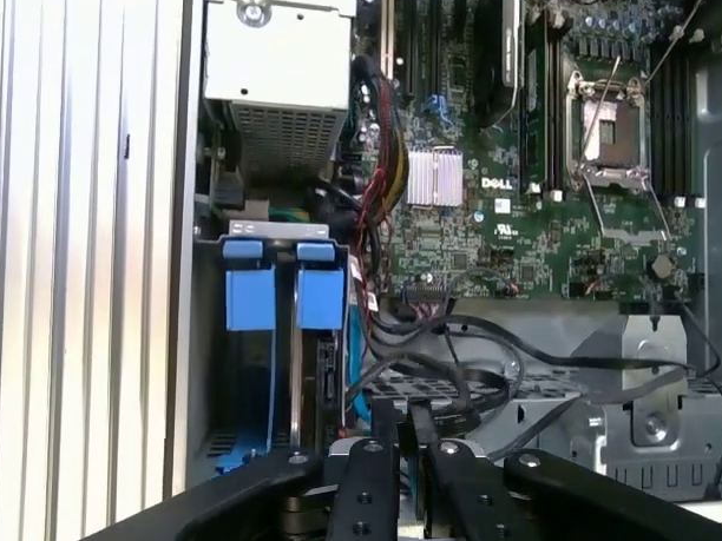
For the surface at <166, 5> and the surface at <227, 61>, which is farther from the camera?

the surface at <166, 5>

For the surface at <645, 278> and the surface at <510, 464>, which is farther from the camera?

the surface at <645, 278>

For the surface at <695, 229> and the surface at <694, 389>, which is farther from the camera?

the surface at <695, 229>

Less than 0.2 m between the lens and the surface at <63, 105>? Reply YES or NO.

NO

